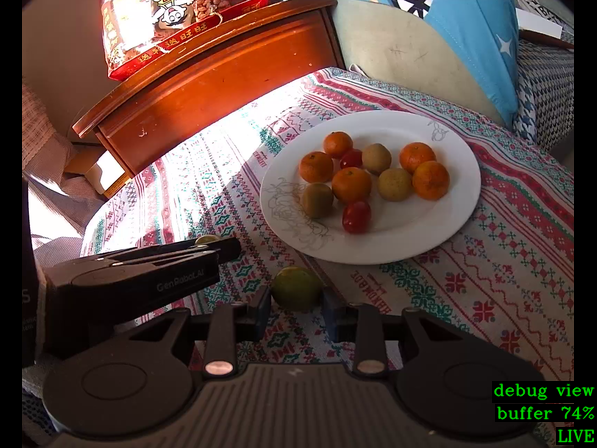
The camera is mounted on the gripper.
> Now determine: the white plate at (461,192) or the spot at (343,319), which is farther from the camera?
The white plate at (461,192) is the farther one.
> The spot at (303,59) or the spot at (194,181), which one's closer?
Should be the spot at (194,181).
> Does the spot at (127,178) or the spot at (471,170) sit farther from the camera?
That's the spot at (127,178).
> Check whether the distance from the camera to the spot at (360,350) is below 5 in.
yes
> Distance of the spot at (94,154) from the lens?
Around 22.0 in.
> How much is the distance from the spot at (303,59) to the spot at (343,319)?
I'd say 17.5 in.
